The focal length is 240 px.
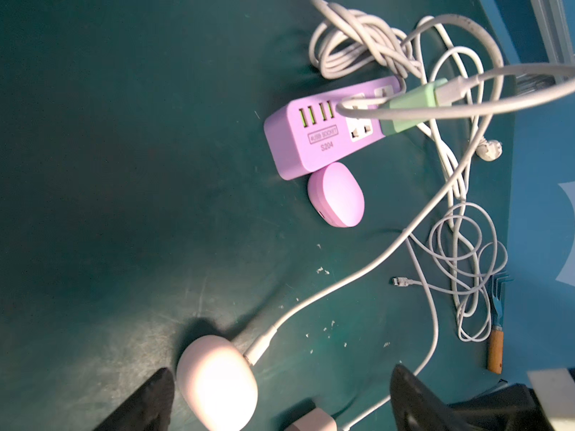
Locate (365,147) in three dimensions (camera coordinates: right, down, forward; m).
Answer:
(0.084, -0.067, 0.271)

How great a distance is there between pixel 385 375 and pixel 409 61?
1.041 feet

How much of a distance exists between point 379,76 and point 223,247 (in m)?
0.255

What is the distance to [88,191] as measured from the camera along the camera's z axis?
129 millimetres

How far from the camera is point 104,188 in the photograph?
0.435ft

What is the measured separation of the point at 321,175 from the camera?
0.201 metres

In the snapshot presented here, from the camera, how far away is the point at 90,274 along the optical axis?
0.415 ft

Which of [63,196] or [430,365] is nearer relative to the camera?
[63,196]

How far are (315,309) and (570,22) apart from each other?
2.271 feet

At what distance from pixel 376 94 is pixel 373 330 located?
230 millimetres

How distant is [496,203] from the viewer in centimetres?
53.8

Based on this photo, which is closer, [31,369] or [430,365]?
[31,369]

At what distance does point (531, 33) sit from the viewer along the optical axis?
53.4 centimetres

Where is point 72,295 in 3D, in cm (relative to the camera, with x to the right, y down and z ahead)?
(-11.4, 3.9, 12.1)

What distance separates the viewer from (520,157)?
62.6cm

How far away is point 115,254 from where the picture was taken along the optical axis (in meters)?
0.134

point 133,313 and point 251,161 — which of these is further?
point 251,161
